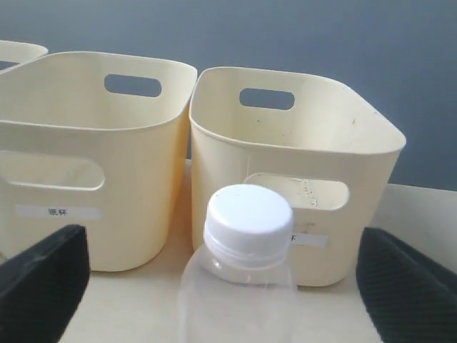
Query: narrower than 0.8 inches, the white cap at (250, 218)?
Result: no
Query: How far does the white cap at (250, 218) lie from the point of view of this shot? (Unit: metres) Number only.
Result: 0.148
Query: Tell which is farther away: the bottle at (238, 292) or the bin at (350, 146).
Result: bin
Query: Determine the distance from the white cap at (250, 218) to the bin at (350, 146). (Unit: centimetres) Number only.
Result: 26.6
